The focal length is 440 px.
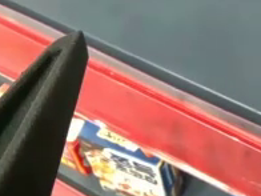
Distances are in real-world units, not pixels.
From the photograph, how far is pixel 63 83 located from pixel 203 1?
17.2cm

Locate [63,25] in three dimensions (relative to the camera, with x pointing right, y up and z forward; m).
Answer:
(-0.038, 0.042, 0.266)

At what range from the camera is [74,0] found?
0.276 metres

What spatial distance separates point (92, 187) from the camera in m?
0.618

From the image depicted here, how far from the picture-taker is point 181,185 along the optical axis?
1.852ft

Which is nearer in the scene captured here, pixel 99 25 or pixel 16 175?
pixel 16 175

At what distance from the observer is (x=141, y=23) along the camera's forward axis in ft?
0.850

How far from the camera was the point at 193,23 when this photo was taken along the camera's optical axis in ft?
0.836

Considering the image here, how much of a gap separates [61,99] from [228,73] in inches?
5.50

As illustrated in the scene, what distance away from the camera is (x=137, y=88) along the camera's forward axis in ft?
0.780

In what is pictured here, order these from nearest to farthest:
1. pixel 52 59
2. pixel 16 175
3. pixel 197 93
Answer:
pixel 16 175
pixel 52 59
pixel 197 93

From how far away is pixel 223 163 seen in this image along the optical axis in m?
0.230

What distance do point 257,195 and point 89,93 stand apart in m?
0.111

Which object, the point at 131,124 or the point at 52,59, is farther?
the point at 131,124

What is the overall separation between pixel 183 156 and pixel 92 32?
0.088 meters

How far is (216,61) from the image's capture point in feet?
0.780

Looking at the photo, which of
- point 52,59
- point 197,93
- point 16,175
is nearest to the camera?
point 16,175

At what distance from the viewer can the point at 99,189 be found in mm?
615

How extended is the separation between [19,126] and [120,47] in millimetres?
157

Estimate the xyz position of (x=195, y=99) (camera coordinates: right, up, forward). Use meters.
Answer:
(0.034, -0.001, 0.226)

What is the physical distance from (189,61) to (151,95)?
0.093 ft

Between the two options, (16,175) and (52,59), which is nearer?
(16,175)

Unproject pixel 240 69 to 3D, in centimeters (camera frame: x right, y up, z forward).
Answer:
(6.0, 1.5, 23.2)
